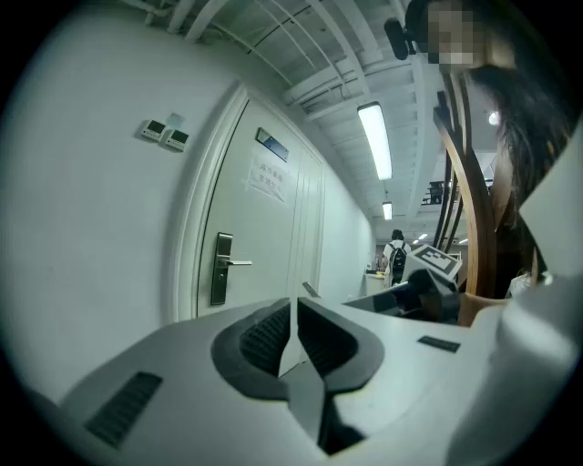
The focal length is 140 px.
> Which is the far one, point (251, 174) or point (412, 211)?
point (412, 211)
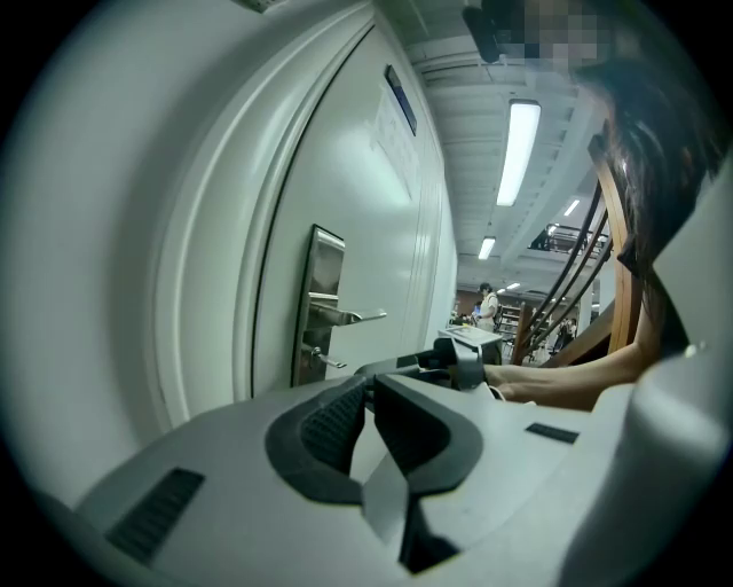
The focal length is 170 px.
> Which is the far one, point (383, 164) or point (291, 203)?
point (383, 164)
